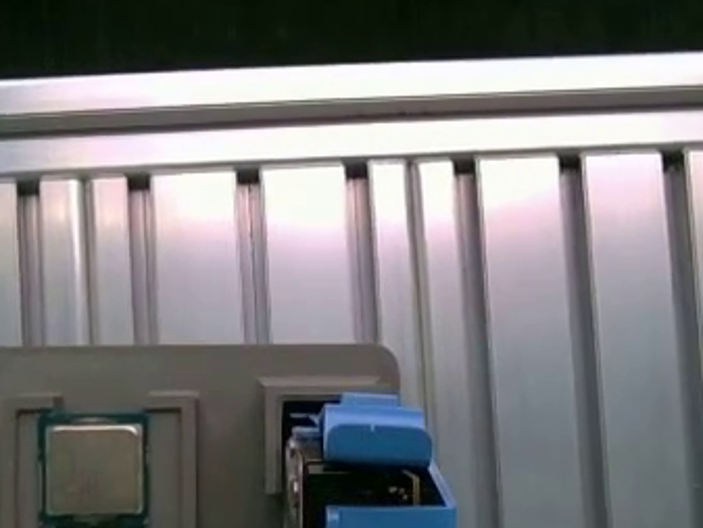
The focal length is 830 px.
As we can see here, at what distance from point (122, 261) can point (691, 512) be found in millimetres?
225

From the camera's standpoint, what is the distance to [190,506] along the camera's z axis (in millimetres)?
264

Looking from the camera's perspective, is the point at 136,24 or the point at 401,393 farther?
the point at 136,24

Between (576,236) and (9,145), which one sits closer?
(9,145)

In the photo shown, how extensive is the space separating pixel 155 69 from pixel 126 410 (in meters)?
0.937

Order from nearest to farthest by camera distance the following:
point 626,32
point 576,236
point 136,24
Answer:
1. point 576,236
2. point 136,24
3. point 626,32

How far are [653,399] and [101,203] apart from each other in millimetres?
212

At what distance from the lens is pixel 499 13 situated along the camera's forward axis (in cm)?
119.8

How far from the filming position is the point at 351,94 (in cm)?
30.5

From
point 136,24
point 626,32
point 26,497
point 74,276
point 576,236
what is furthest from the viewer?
point 626,32

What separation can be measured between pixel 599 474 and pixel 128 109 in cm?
21.5

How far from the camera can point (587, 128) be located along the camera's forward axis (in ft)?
1.038

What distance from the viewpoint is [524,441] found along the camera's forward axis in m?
0.297

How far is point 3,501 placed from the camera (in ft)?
0.850

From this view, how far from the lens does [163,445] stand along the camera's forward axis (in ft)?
0.873

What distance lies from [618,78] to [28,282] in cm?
22.9

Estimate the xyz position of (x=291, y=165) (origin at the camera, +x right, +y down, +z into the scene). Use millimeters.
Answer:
(-22, -35, 302)

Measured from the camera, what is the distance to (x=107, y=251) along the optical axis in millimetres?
290

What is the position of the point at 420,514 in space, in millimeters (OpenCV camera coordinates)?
(10, 37, 121)

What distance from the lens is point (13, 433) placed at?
26.2 cm

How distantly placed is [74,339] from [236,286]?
6.0cm

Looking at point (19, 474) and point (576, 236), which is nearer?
point (19, 474)

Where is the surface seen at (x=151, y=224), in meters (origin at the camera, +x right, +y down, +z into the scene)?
(-0.072, -0.014, 0.294)
